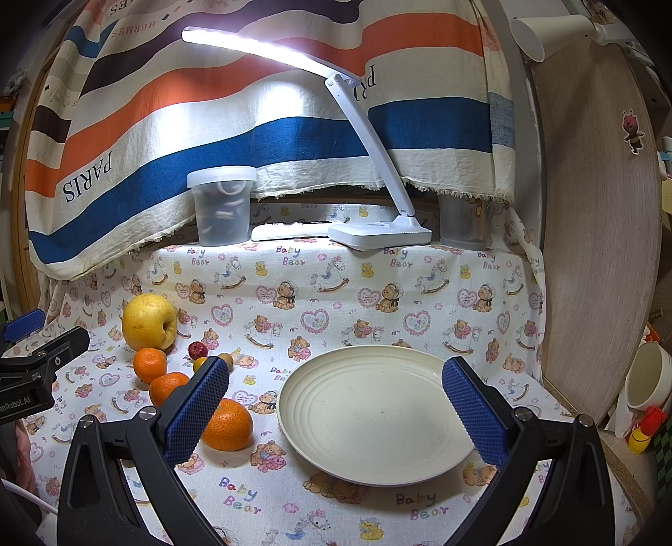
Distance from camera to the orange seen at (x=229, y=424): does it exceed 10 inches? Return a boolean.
False
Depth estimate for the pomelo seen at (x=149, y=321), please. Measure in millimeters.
266
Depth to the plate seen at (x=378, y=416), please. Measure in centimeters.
22.1
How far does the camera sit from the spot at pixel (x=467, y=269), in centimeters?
30.9
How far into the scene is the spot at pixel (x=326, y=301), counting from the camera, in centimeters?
32.4
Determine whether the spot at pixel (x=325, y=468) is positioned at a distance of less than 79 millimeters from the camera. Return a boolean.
False
